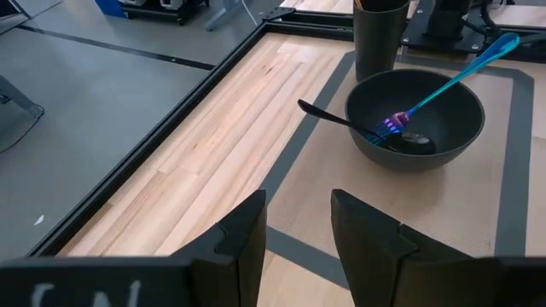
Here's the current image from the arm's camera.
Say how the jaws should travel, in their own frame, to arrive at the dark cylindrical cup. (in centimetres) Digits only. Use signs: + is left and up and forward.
(-13.0, 10.1, 31.4)
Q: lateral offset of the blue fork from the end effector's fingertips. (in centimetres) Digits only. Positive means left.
-14.7
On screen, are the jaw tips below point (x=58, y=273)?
no
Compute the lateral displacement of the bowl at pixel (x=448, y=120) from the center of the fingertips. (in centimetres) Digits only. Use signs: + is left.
-20.8
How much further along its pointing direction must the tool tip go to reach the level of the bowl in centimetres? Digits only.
24.7
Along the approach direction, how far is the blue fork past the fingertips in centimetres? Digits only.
26.4
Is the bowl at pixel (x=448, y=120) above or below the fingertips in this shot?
above
